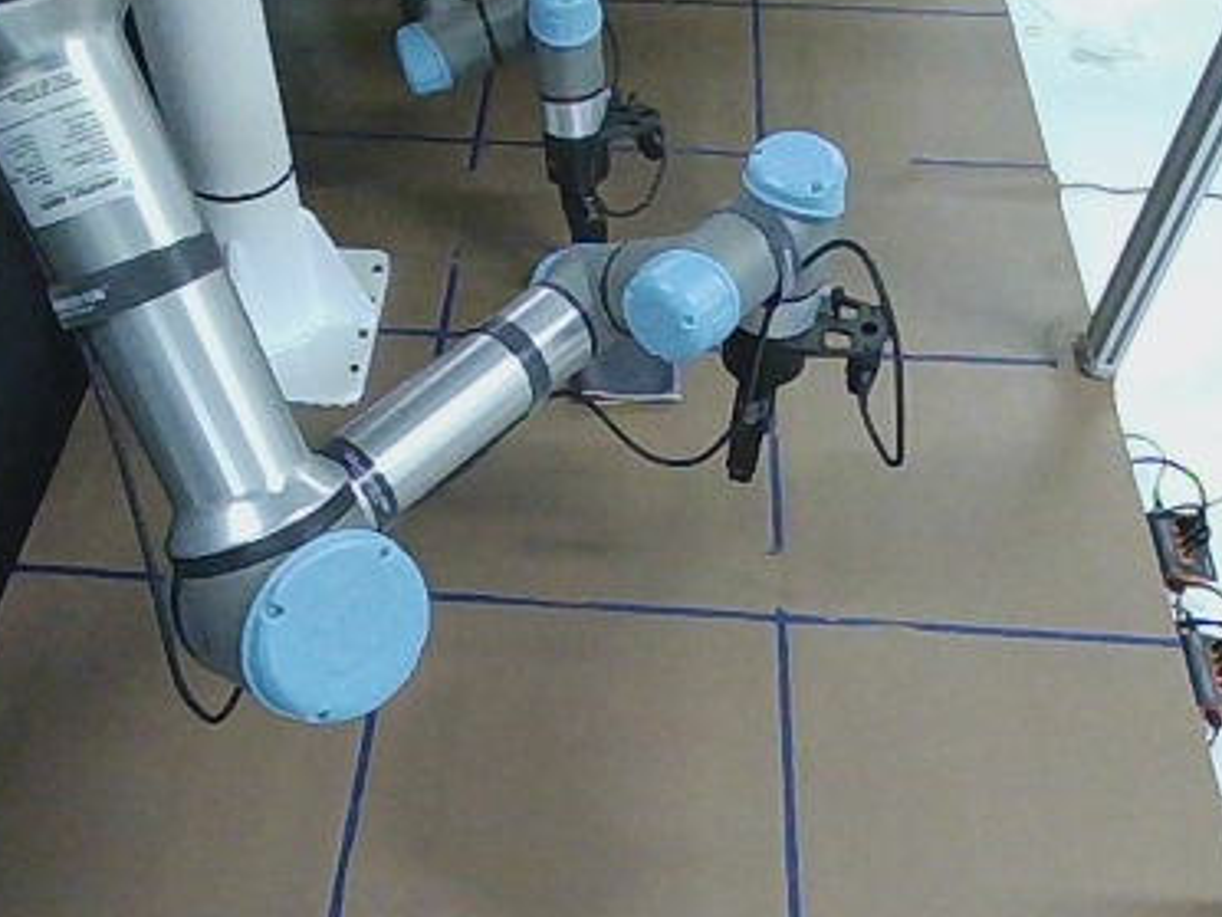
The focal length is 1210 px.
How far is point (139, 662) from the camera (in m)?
1.205
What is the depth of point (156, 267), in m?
0.624
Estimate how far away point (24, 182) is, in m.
0.607
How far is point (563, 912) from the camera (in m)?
1.054
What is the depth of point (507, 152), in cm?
169.7
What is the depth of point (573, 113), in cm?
134.1
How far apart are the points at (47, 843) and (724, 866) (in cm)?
60.9
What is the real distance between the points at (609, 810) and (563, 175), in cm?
74.9
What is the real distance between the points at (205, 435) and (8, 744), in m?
0.625
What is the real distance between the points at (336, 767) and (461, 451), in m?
0.370
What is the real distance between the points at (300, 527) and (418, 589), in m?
0.082
